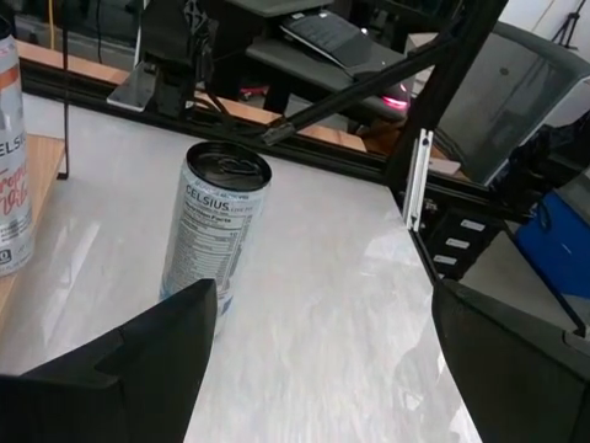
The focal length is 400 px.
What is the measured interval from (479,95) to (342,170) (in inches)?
28.79

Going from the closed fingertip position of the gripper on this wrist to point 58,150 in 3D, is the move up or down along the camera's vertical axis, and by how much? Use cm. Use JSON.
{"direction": "up", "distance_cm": 8.8}

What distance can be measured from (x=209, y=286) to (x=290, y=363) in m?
0.253

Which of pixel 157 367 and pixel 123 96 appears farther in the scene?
pixel 123 96

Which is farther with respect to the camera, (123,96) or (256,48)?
(256,48)

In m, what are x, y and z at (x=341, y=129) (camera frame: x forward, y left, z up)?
(0.793, -0.091, 0.181)

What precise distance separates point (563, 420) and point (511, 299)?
2.133 m

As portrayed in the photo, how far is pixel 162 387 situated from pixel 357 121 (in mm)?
799

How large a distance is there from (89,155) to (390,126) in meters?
0.572

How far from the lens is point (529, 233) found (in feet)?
7.843

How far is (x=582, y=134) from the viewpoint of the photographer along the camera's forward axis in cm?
59.4

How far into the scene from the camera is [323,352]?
0.350m

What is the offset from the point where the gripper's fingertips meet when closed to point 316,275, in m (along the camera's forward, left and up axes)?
(0.317, -0.015, -0.037)

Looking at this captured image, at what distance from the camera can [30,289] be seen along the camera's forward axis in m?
0.303

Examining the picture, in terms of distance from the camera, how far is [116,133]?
509 millimetres

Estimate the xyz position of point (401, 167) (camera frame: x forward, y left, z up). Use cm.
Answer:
(62.3, -16.5, 8.3)

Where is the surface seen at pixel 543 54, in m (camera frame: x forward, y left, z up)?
(0.963, -0.597, 0.400)

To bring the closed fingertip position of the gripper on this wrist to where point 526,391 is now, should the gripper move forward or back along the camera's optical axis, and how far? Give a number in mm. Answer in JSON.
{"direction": "back", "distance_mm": 39}

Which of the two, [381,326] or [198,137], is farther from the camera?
[198,137]

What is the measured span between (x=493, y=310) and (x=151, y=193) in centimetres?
41.4

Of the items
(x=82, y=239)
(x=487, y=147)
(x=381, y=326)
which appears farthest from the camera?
(x=487, y=147)

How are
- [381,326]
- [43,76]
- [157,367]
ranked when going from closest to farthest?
[157,367] → [381,326] → [43,76]

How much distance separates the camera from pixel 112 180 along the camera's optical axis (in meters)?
0.436

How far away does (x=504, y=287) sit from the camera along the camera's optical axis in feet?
6.499

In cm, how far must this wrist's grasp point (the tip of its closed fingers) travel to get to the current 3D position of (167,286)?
20.0

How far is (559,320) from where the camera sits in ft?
6.301

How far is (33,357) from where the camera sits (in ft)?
0.871
